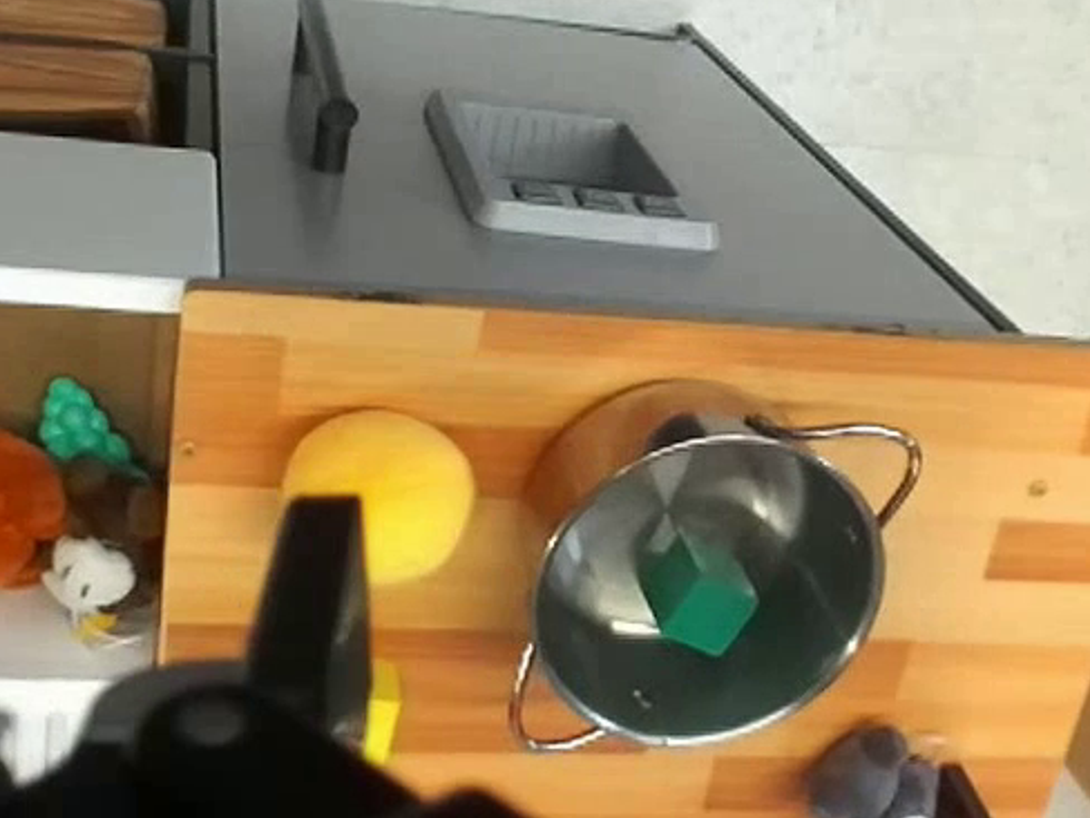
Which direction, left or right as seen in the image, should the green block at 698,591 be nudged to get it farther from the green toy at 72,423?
Right
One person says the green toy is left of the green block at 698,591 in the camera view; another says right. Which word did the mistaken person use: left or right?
Right
